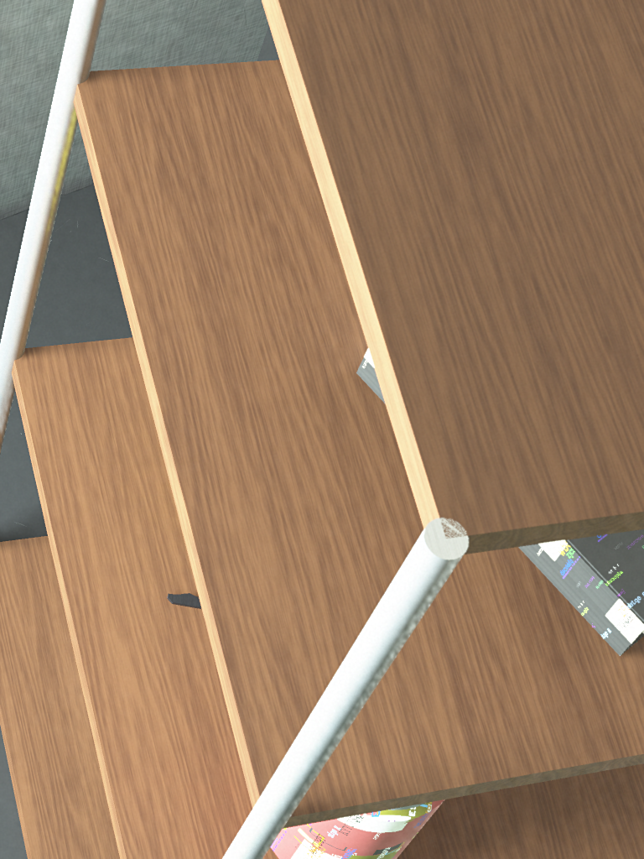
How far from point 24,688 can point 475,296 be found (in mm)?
773

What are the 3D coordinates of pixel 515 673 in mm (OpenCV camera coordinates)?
(81, 103, 922)

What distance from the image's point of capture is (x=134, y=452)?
1.22 m

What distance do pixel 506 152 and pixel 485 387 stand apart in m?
0.09

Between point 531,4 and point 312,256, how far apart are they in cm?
25.8

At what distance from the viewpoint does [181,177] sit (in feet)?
3.31

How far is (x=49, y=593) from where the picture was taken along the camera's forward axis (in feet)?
4.73

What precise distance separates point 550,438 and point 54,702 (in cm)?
78.4

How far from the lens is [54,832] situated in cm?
136.2

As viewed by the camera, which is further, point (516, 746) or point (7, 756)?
point (7, 756)

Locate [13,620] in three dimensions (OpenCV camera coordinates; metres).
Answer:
(-0.201, 0.124, 1.426)

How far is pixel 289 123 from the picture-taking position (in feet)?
3.41

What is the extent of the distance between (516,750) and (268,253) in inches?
10.03

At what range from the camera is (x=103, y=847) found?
1365 mm

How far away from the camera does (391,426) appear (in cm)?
96.8

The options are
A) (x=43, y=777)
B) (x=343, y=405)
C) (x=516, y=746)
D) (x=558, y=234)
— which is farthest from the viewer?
(x=43, y=777)

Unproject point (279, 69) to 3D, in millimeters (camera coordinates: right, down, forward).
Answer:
(-20, -173, 1053)

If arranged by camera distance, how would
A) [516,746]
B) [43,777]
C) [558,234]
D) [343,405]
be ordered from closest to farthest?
[558,234] < [516,746] < [343,405] < [43,777]

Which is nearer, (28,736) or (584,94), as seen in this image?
(584,94)

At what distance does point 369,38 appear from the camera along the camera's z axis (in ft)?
2.44

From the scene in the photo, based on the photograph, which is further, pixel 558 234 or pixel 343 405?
pixel 343 405

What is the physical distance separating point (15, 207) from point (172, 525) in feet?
1.59

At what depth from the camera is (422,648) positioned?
917 mm
